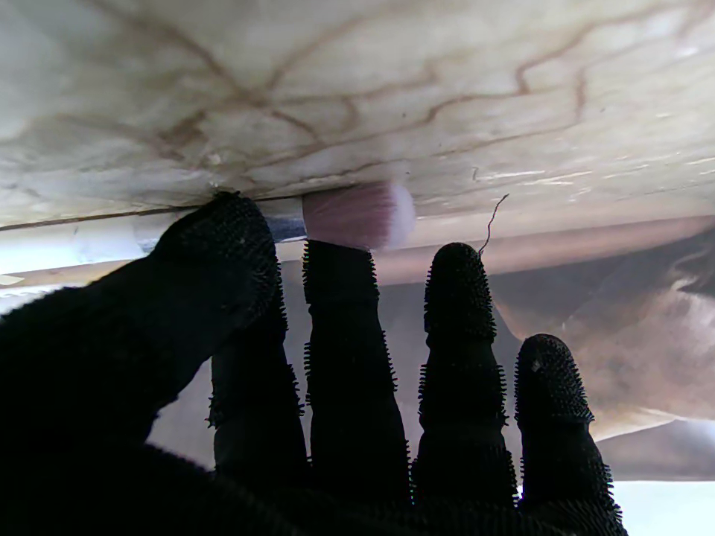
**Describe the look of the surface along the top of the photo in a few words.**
Cream, marble-like with brown veins

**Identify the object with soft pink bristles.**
It is a makeup brush with a pale handle.

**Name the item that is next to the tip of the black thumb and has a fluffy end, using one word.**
Brush

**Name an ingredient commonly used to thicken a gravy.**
Flour or cornstarch

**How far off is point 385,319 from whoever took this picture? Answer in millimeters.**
approx. 385 millimetres

